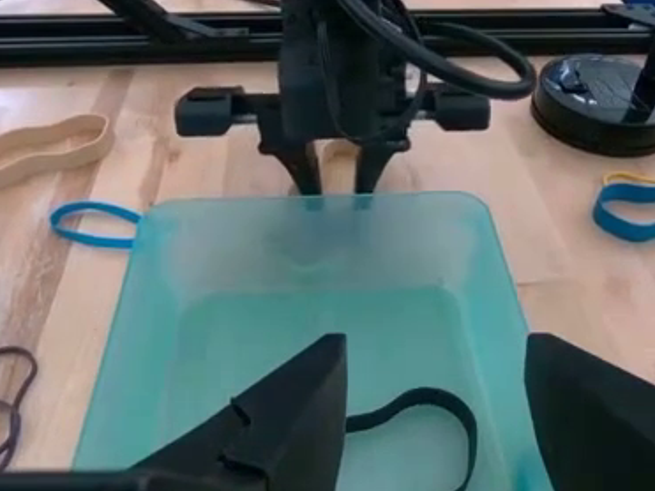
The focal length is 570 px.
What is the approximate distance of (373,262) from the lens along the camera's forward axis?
33.9cm

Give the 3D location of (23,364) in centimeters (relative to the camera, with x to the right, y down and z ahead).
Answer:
(-16.3, 6.5, 32.2)

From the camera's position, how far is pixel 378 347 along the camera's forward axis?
1.052 feet

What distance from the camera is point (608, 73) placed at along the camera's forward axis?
0.49 m

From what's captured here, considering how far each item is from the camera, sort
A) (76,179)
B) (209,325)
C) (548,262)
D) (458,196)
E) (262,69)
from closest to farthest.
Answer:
(458,196), (209,325), (548,262), (76,179), (262,69)

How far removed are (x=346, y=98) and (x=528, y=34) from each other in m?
0.39

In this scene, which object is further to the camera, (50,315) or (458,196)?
(50,315)

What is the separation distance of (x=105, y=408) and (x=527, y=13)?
1.869 ft

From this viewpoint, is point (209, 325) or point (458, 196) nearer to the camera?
point (458, 196)

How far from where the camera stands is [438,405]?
0.29m

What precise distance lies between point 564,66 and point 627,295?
0.800ft

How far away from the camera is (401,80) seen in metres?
0.30

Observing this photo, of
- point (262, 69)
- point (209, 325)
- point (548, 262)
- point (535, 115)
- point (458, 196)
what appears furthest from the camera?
point (262, 69)

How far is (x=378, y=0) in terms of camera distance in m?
0.25

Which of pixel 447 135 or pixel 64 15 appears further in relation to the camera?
pixel 64 15

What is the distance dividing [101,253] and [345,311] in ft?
0.54

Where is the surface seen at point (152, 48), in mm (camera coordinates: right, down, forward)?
(-162, -184, 556)

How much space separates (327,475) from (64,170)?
420 millimetres

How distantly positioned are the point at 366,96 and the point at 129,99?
31.7 cm

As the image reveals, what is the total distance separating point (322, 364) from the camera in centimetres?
8.9

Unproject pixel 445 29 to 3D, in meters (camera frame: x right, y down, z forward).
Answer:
(0.118, -0.213, 0.560)

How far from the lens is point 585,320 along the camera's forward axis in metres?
0.33

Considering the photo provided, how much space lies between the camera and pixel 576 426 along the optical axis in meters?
0.08
